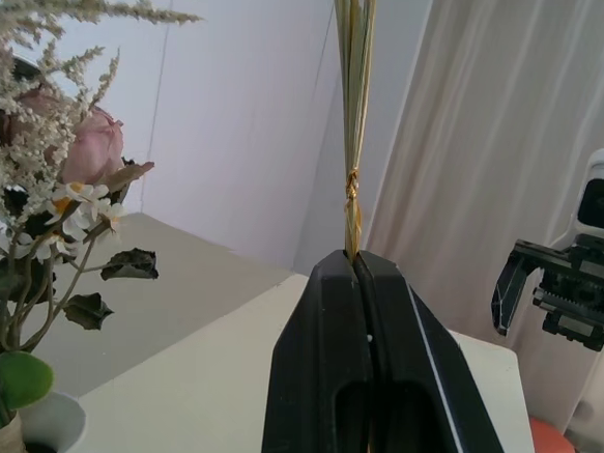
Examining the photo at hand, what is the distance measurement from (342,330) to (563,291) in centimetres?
21.5

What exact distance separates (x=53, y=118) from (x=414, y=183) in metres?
1.378

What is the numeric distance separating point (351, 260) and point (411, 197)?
1411mm

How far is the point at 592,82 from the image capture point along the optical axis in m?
1.165

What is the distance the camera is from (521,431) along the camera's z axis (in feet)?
1.527

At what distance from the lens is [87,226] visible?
17.2cm

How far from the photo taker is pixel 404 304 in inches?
2.79

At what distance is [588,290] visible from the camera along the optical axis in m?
0.220

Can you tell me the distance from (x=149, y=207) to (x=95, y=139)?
777mm

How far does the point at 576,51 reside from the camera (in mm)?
1175

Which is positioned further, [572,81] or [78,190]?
[572,81]

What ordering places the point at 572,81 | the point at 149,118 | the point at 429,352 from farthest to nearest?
the point at 572,81
the point at 149,118
the point at 429,352

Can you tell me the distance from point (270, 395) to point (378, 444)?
0.020m

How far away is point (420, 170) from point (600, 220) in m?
1.240

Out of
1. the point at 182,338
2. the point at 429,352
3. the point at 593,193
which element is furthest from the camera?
the point at 182,338

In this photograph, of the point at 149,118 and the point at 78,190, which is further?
the point at 149,118

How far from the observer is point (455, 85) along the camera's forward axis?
1331 millimetres

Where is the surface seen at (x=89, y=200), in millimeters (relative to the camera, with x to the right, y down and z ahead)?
(-86, -10, 167)

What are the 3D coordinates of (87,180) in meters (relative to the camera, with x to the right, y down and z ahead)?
(-0.089, -0.019, 0.171)

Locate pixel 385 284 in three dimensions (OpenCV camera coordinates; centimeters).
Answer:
(1.5, 1.1, 7.5)

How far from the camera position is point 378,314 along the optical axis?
0.069 meters

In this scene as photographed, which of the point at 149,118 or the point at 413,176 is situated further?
the point at 413,176

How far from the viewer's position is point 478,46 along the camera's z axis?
1286mm
